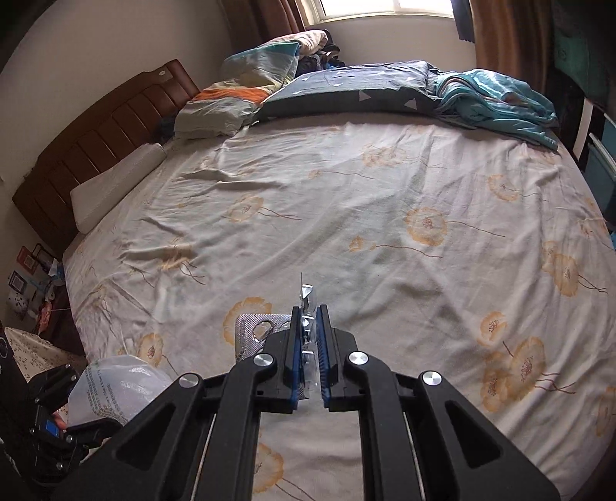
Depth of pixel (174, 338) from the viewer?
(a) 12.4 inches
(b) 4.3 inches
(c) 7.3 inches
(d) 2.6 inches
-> a
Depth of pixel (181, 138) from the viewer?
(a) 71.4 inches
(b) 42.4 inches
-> b
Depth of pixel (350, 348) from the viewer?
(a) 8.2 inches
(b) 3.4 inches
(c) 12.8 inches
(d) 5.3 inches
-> b
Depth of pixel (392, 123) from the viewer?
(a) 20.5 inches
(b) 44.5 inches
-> a
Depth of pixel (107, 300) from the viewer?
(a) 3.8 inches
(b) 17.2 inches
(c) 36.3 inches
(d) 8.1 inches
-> b
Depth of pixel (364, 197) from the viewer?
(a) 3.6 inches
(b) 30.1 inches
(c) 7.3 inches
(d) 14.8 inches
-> d
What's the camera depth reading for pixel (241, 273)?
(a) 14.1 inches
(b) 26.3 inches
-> a
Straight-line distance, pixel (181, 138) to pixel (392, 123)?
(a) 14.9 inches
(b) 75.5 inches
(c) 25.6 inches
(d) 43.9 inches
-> d
